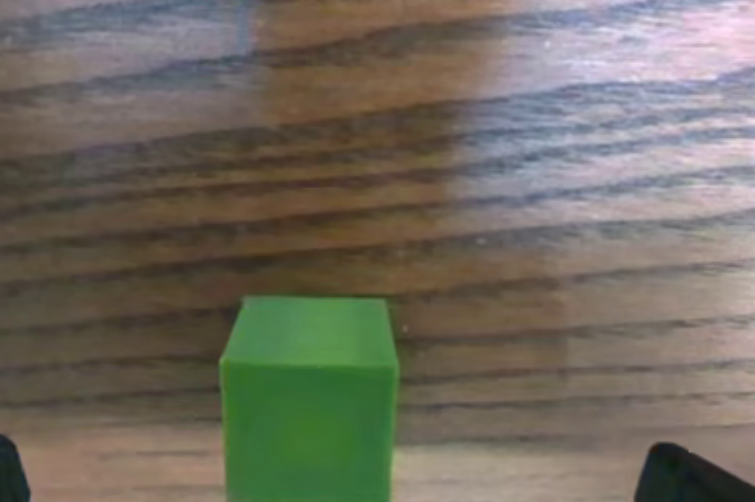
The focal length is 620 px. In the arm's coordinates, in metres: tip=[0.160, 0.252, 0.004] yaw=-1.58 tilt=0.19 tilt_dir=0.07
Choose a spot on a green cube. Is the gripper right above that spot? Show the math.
Green cube: pixel (310, 402)
Going straight down, the gripper lands at: (323, 475)
Error right in the image ≈ -0.003 m
Error up in the image ≈ 0.015 m
Image right, in the arm's axes = (cos(yaw), sin(yaw)) = (cos(-1.58), sin(-1.58)) = (-0.009, -1.000)
Image up, in the arm's axes = (-sin(yaw), cos(yaw)) = (1.000, -0.009)
Move = error right × image right + error up × image up = -0.003 × (-0.009, -1.000) + 0.015 × (1.000, -0.009) = (0.015, 0.003) m
New position = tip + move = (0.160, 0.252) + (0.015, 0.003) = (0.175, 0.255) m
Distance to move = √(0.015² + 0.003²) = 0.015 m
Lined up (within 0.02 m)? 0.015 < 0.02, so yes
